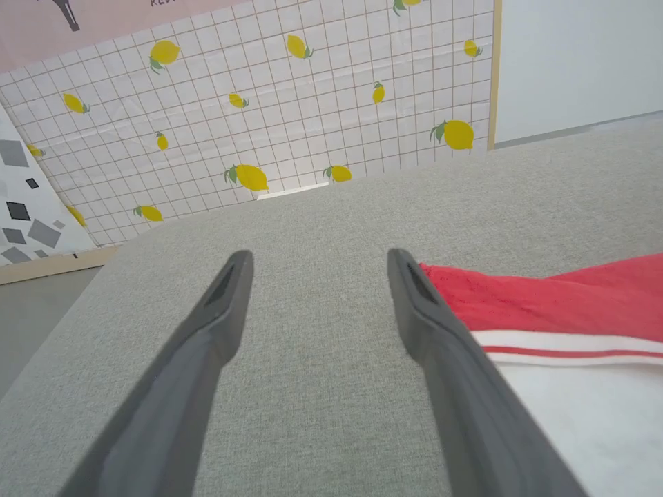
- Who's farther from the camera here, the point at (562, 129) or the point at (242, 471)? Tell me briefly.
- the point at (562, 129)
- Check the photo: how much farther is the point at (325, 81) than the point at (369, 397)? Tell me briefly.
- 0.621 metres.
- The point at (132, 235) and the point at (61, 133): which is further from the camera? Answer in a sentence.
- The point at (132, 235) is farther.
